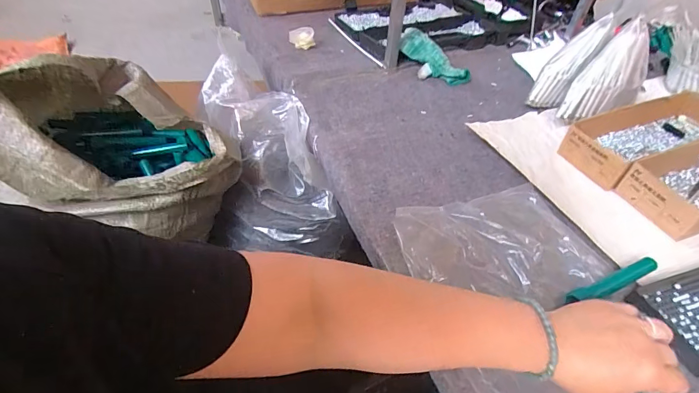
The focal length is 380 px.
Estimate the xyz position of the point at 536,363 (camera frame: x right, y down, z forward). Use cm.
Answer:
(14.3, 12.8, 29.4)

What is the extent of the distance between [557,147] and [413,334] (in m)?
0.496

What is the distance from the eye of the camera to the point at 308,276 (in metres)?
0.281

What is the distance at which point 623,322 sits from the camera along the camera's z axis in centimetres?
31.5

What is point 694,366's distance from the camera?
373 millimetres

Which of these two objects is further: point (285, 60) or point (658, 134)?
point (285, 60)

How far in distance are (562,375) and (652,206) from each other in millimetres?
350

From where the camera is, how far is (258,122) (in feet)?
2.274

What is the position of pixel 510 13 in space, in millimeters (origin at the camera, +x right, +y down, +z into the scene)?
(427, -485, 1014)

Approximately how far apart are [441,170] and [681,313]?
32.0cm

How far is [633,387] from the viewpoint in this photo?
0.290 metres

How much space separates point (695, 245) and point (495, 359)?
395 mm

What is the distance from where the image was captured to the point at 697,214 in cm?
48.2

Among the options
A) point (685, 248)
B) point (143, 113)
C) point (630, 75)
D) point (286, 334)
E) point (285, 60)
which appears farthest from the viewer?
point (285, 60)

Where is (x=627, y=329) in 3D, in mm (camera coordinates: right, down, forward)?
(224, 107, 310)

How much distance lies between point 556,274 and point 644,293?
8.8 centimetres

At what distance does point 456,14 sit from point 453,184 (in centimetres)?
67.6

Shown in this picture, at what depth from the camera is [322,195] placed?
0.694 m

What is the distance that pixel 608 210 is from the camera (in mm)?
542

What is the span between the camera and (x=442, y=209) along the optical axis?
0.493 metres

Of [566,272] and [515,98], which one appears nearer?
[566,272]

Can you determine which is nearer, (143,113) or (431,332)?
(431,332)

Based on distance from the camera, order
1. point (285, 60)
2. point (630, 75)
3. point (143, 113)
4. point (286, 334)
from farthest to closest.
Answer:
point (285, 60)
point (630, 75)
point (143, 113)
point (286, 334)
